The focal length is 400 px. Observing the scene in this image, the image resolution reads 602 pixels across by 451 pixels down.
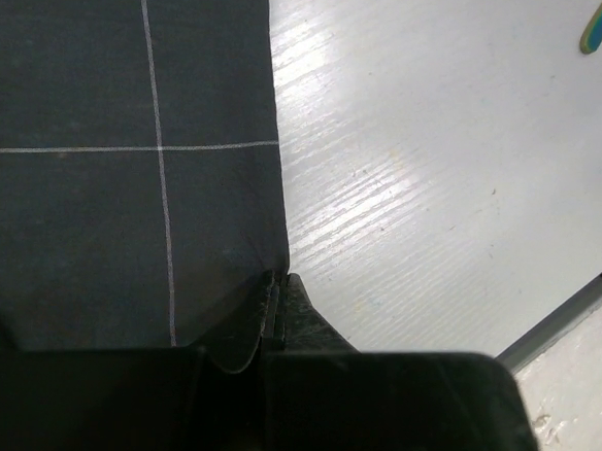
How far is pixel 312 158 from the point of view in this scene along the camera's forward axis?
0.172 metres

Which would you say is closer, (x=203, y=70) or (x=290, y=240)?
(x=203, y=70)

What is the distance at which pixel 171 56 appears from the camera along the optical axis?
5.77 inches

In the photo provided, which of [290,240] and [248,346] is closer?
[248,346]

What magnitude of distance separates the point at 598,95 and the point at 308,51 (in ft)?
0.541

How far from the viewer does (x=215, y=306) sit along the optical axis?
0.157 m

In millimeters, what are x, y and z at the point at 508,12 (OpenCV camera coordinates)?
(101, -104, 198)

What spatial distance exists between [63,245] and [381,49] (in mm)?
151

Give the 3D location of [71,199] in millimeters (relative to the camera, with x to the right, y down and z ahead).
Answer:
(-81, -9, 140)

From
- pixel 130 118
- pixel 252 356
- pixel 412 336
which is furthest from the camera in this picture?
pixel 412 336

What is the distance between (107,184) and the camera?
14.4 centimetres

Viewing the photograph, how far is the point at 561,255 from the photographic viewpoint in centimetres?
21.6

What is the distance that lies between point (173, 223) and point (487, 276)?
0.153m

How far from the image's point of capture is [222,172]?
0.155m

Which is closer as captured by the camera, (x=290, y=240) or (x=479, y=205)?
(x=290, y=240)

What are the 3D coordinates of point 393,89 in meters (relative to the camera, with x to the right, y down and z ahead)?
(0.041, -0.061, 0.181)

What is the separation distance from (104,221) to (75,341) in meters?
0.045

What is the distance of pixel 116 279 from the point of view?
0.146 metres

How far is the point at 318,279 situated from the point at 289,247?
0.066 ft

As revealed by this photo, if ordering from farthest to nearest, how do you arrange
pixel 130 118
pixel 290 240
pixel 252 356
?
pixel 290 240
pixel 130 118
pixel 252 356

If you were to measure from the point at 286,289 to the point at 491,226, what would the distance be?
12.8 centimetres

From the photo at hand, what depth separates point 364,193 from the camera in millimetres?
180

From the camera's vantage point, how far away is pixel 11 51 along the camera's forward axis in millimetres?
132
